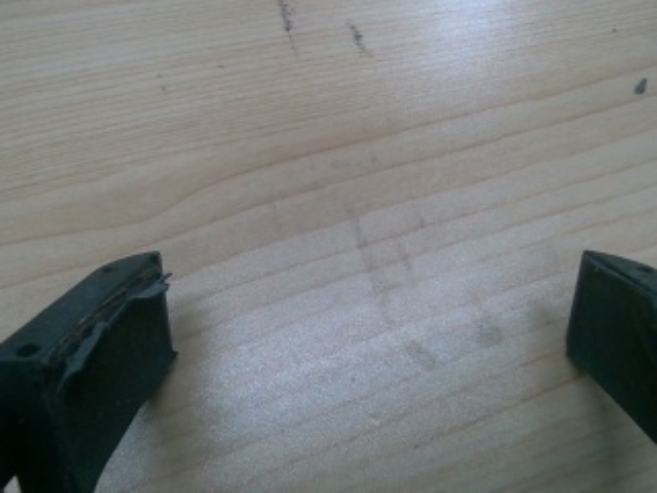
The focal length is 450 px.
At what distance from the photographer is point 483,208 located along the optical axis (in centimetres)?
12.1

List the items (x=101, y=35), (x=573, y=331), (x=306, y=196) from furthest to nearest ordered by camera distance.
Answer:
1. (x=101, y=35)
2. (x=306, y=196)
3. (x=573, y=331)

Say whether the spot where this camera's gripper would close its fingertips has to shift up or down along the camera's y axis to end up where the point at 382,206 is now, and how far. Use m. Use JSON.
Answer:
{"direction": "up", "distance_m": 0.018}

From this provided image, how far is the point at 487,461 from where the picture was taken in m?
0.095

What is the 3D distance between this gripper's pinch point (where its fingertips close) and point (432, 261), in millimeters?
19

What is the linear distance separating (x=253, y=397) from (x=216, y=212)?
0.049 metres

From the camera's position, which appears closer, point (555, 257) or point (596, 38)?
point (555, 257)

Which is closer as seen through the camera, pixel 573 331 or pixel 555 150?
pixel 573 331

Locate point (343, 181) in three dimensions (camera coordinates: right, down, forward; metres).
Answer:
(0.004, -0.018, 0.124)

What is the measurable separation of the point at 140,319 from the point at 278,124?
0.077 meters

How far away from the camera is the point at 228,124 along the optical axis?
0.133 meters

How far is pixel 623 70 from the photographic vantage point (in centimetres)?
14.4

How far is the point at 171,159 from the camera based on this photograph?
127 millimetres

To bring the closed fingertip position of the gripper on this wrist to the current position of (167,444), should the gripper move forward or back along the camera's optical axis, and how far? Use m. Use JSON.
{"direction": "back", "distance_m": 0.018}

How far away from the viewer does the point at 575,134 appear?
0.132 m

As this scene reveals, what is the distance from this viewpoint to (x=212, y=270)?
0.370 feet

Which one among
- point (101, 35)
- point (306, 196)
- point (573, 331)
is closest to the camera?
point (573, 331)

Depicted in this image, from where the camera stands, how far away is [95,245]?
0.115m

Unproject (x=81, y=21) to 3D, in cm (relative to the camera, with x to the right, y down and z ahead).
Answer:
(-8.6, -7.8, 15.2)

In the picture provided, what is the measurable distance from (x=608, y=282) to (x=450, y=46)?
3.97 inches

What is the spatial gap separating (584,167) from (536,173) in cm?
1.4

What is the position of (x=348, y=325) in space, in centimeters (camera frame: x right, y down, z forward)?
(0.5, 1.9, 10.7)

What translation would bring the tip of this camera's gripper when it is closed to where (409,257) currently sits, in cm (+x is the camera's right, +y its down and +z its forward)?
(1.3, -0.5, 0.1)

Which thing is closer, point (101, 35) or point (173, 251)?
point (173, 251)

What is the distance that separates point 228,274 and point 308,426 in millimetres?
41

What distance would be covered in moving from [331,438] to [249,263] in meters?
0.046

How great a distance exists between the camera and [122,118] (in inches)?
5.26
